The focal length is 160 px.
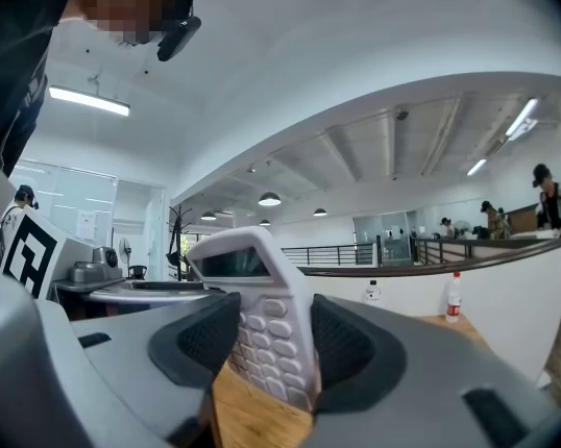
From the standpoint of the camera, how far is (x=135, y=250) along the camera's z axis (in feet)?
11.369

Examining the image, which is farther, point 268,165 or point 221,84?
point 268,165

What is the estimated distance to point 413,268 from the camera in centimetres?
65.2

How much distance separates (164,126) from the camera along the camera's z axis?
2315 millimetres

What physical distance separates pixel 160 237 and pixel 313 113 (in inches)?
124.56

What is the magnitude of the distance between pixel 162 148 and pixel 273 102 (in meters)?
2.623

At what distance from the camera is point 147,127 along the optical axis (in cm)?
216.5

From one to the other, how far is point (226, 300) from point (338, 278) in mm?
847

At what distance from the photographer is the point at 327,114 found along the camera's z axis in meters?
1.010

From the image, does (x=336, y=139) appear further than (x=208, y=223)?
No

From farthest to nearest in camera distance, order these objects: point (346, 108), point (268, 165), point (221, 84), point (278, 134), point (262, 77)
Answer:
point (268, 165) → point (221, 84) → point (262, 77) → point (278, 134) → point (346, 108)

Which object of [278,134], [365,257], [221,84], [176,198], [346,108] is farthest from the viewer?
[365,257]

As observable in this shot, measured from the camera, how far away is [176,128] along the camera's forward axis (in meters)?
2.438

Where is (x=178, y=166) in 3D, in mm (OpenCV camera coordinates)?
(-2077, -1182, 2751)

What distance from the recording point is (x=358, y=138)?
3.234 meters

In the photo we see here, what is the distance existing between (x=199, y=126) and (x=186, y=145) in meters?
0.553

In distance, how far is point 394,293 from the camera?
2.092 ft

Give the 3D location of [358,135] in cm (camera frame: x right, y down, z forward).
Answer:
(182.2, -203.6, 316.7)

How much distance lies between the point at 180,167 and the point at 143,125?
116.1cm

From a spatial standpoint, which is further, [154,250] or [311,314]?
[154,250]

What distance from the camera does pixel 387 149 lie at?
11.445 ft

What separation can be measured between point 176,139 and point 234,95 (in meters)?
1.745

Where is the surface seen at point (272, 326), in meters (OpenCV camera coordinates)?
(-0.004, 0.063, 0.086)
